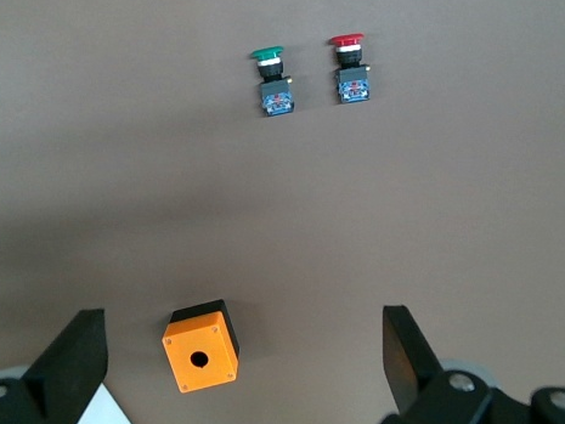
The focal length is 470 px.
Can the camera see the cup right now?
no
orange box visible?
yes
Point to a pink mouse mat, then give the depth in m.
I can't answer that: there isn't a pink mouse mat in the photo.
